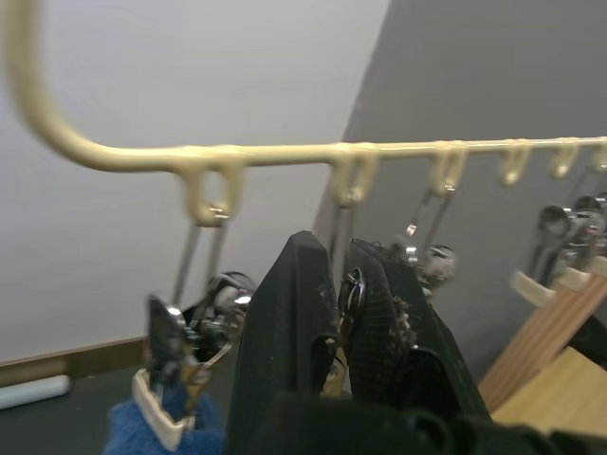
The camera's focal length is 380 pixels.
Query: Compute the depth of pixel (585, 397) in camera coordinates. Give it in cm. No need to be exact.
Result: 36 cm.
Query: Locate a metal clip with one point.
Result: (353, 283)
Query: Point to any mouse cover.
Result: I can't tell, because I don't see any mouse cover.
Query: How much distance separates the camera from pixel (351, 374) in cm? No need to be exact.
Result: Looks like 8 cm.
